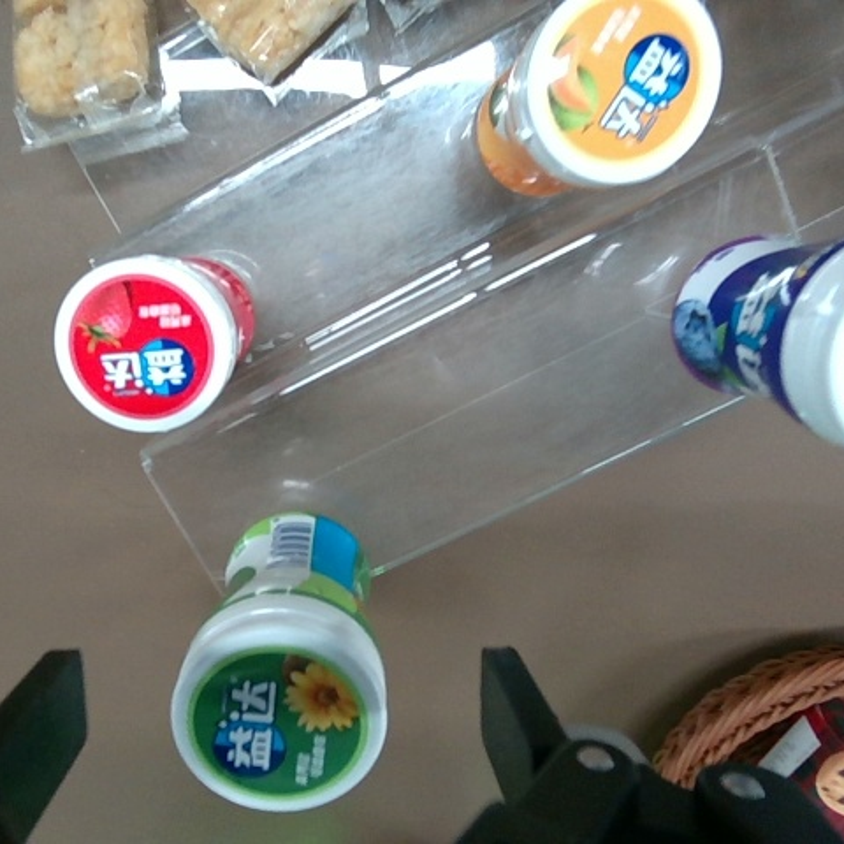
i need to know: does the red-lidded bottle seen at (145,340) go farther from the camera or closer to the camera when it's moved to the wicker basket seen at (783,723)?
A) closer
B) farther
B
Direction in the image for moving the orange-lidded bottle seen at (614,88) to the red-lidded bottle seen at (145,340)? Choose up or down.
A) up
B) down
B
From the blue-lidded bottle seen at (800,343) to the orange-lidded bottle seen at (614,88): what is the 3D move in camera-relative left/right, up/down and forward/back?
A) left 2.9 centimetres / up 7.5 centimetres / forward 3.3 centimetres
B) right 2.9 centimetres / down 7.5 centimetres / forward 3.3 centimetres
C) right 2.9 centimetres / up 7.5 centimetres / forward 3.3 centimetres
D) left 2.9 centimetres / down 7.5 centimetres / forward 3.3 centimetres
A
